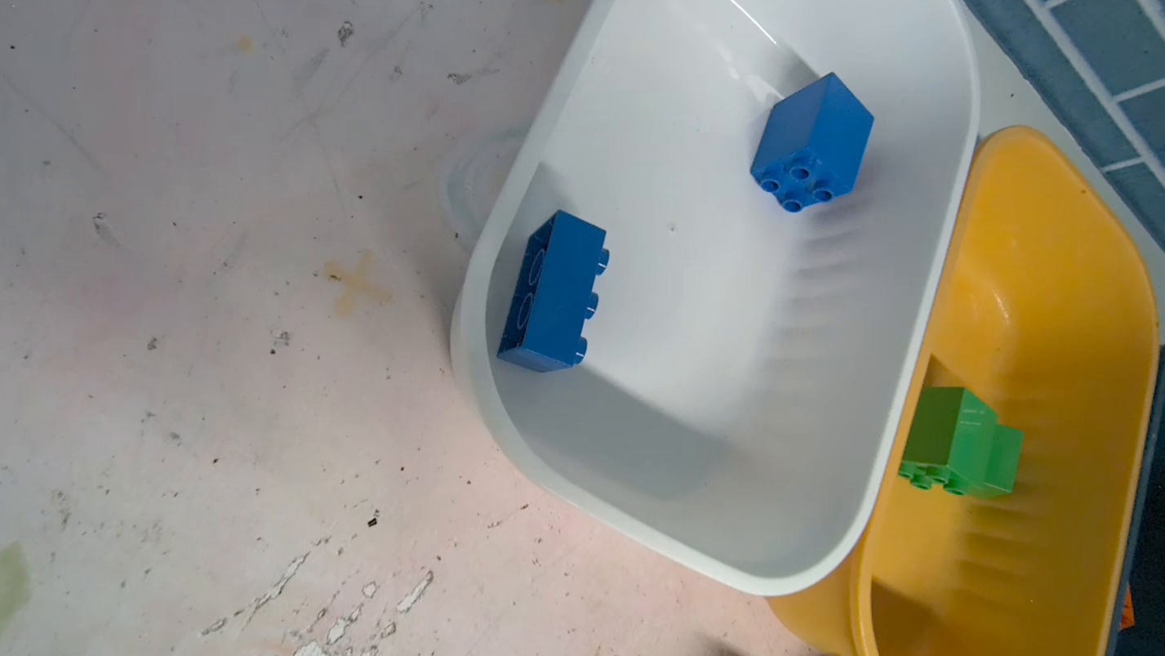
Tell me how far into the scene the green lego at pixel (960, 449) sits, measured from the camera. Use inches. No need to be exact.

10 in

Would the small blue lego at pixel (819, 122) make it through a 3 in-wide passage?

yes

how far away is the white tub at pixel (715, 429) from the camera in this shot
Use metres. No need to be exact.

0.24 m

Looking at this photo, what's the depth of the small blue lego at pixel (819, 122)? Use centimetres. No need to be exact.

23 cm

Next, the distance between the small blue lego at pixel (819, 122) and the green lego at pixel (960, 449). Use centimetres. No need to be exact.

16 cm

